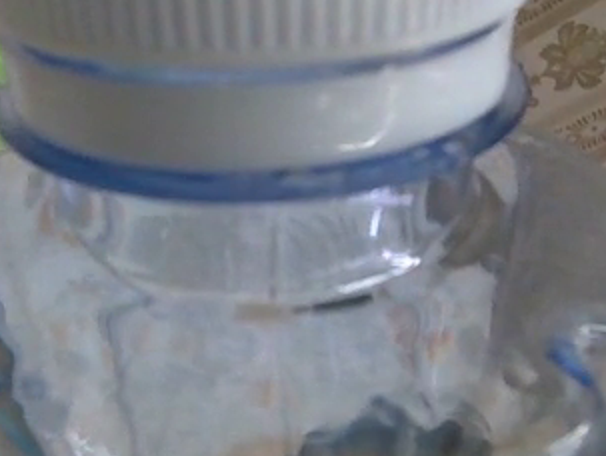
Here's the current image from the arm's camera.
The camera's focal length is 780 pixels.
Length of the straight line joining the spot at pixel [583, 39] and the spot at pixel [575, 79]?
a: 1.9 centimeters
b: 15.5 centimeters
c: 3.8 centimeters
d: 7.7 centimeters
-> c
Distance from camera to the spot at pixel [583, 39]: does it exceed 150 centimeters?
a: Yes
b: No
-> b
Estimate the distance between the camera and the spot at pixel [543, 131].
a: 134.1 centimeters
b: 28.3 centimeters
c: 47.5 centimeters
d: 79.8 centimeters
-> d
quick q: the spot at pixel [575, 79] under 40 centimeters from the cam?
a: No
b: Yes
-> a
